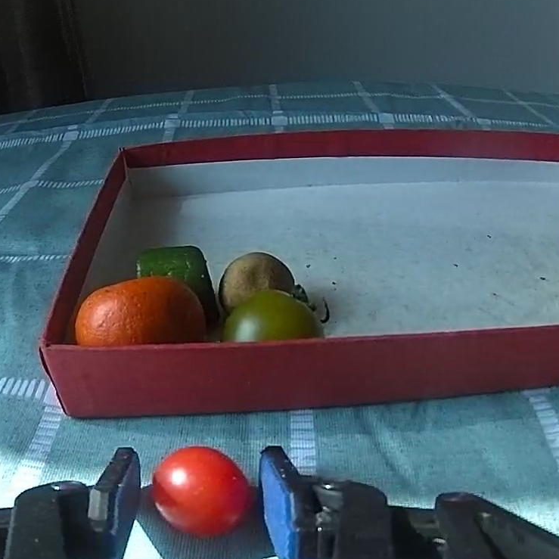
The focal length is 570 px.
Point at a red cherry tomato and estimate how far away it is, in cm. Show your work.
Position in the image: (201, 489)
Endpoints: (165, 457), (236, 527)
Size in the image = √((236 - 165)² + (527 - 457)²) = 100 px
Actual size ≈ 2.8 cm
Depth = focal length · actual size / size in the image = 570 · 2.8 / 100 = 16.0 cm
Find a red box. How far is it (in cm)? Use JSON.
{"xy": [404, 366], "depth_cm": 17.6}
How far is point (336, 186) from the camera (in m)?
0.329
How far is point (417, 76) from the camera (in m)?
1.027
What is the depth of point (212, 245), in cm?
28.8
